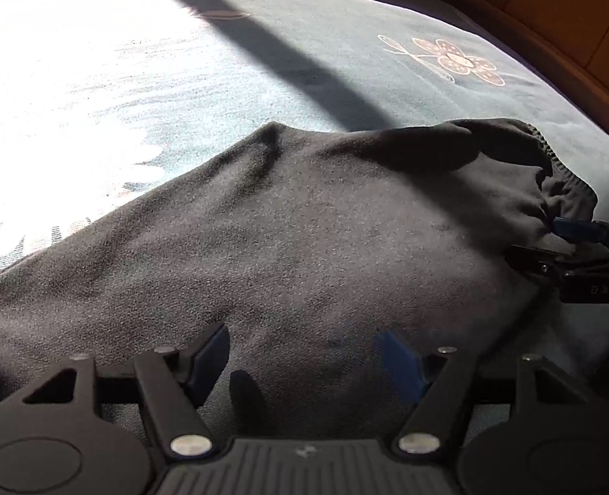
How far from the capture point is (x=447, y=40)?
1.969 feet

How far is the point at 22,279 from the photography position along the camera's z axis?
16.2cm

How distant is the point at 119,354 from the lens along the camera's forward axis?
0.159 metres

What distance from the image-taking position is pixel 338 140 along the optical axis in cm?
28.2

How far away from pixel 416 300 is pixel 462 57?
520 mm

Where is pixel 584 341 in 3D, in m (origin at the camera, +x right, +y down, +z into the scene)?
(0.225, 0.077, 0.248)

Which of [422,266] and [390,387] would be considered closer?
[390,387]

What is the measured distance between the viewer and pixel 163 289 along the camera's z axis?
18.2 centimetres

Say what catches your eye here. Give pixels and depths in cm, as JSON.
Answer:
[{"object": "black fleece trousers", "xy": [288, 243], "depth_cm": 22.3}]

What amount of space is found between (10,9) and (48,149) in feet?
1.266

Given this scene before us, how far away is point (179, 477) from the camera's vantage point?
0.160ft

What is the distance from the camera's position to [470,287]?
0.245m

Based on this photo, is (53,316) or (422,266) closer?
(53,316)

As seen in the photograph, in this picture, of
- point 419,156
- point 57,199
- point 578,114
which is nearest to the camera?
point 57,199

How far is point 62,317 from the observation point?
0.530 ft

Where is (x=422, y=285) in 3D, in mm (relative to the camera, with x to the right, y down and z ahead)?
(73, 24, 234)

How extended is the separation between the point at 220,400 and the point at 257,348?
0.032 metres

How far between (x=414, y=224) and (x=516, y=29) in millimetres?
757
